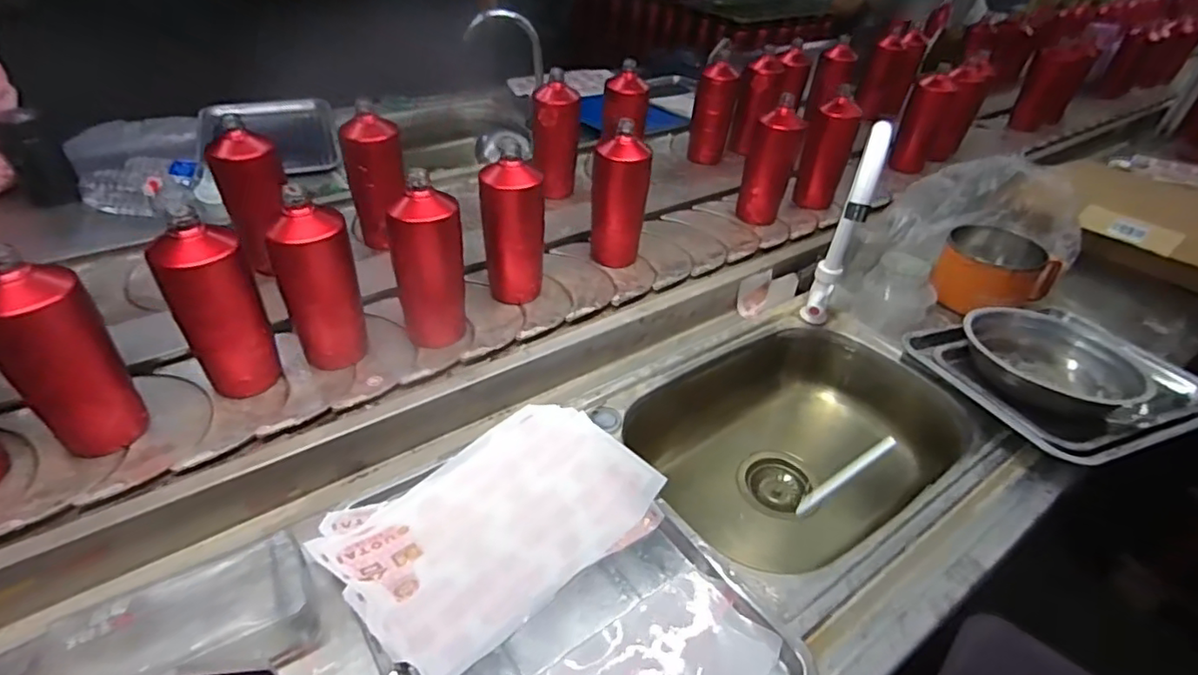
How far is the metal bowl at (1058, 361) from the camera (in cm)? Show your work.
Endpoints: (962, 328), (1156, 393)
Actual size ≈ 26.2 cm
Apparent size = √((1156 − 962)² + (393 − 328)²) = 205 px
Focal length ≈ 600 px
Distance from the camera = focal length × actual size / apparent size = 600 × 26.2 / 205 = 76.7 cm
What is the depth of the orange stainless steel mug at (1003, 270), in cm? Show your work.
Endpoints: (932, 269), (1061, 269)
Actual size ≈ 19.6 cm
Apparent size = 1061 − 932 = 129 px
Distance from the camera = focal length × actual size / apparent size = 600 × 19.6 / 129 = 91.2 cm
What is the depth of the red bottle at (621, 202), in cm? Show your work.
Endpoints: (628, 117), (610, 268)
Actual size ≈ 22.6 cm
Apparent size = √((628 − 610)² + (268 − 117)²) = 152 px
Distance from the camera = focal length × actual size / apparent size = 600 × 22.6 / 152 = 89.2 cm
